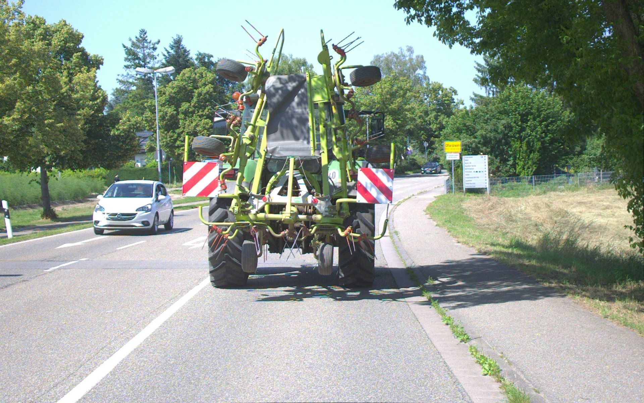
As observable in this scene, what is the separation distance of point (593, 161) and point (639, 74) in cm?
6508

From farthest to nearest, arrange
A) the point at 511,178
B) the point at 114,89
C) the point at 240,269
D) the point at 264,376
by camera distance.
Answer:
1. the point at 511,178
2. the point at 114,89
3. the point at 240,269
4. the point at 264,376

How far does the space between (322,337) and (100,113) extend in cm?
3247

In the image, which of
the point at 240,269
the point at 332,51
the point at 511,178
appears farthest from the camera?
the point at 511,178

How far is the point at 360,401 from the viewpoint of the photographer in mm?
8092

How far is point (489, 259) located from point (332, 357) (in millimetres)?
10647

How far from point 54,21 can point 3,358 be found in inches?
1726

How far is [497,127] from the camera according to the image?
69057mm

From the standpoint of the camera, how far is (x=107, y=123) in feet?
166

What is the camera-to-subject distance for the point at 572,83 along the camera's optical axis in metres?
17.2

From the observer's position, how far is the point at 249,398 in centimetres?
808

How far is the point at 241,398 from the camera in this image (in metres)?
8.11

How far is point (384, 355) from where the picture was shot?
33.0ft

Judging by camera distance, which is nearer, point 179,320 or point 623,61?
point 179,320

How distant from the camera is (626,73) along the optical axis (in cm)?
1504

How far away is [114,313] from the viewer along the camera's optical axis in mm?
13137

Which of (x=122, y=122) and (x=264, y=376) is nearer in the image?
(x=264, y=376)

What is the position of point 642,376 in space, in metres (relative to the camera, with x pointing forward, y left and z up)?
(8.41, -2.36, -1.30)

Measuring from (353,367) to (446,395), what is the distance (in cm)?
138

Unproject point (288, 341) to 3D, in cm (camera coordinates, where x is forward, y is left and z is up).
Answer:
(1085, 29, -135)

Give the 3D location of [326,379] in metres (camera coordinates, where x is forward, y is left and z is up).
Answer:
(8.83, -0.05, -1.39)

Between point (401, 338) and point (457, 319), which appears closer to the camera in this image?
point (401, 338)

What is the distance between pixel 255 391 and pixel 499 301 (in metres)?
6.19
